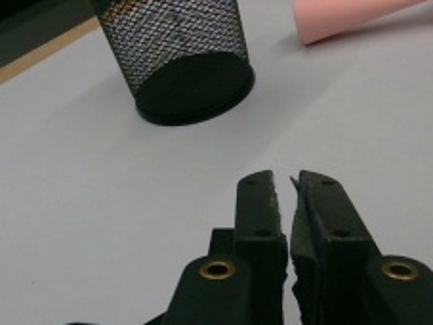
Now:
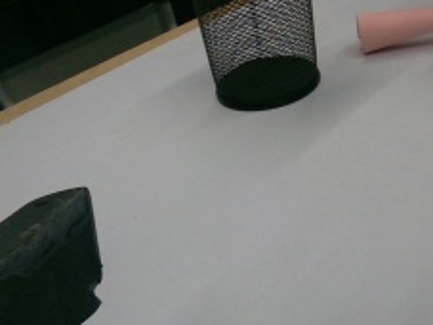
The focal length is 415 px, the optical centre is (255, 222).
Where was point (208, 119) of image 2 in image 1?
[128, 138]
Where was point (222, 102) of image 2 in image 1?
[142, 115]
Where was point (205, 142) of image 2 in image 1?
[121, 169]
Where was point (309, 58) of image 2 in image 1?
[240, 54]
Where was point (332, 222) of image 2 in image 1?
hidden
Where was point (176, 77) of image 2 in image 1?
[93, 81]
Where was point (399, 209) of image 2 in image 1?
hidden
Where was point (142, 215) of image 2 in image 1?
[41, 275]
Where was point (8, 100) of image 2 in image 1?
out of view
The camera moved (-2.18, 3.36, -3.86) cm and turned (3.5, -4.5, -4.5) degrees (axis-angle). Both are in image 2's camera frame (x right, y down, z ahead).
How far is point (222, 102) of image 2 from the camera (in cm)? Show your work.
Same point in image 1: (142, 115)
Lens distortion: small
Without the rotation = (142, 115) rotated by (-3.5, 4.5, 4.5) degrees = (185, 136)
Parallax in x = 185 − 222 = -37 px
Pixels from centre = 185 − 255 = -70 px
Depth = (focal length × move right − pixels from centre × move ahead) / parallax = (415 × (-2.18) − (-70) × (-3.86)) / (-37) = (-904.7 − 270.2) / (-37) = -1174.9 / (-37) = 31.8 cm
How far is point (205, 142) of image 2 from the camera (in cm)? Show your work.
Same point in image 1: (121, 169)
Lens distortion: small
Without the rotation = (121, 169) rotated by (-3.5, 4.5, 4.5) degrees = (160, 187)
Parallax in x = 160 − 205 = -45 px
Pixels from centre = 160 − 255 = -95 px
Depth = (focal length × move right − pixels from centre × move ahead) / parallax = (415 × (-2.18) − (-95) × (-3.86)) / (-45) = (-904.7 − 366.7) / (-45) = -1271.4 / (-45) = 28.3 cm
